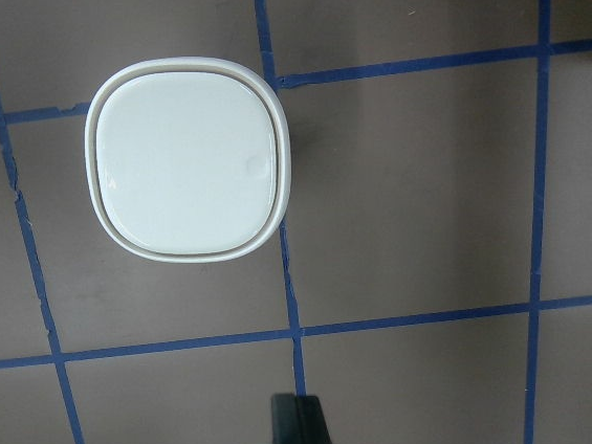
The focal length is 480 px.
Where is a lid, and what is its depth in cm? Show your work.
Pixel: (188, 138)
Opposite edges: (187, 58), (187, 261)
Apparent span = 261 − 58 = 203 px
Physical span ≈ 12.8 cm
Distance from the camera = focal length × physical span ÷ apparent span = 480 × 12.8 ÷ 203 = 30.3 cm
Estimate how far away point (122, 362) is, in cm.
49.8
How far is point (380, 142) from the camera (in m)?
0.44
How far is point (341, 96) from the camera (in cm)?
42.5
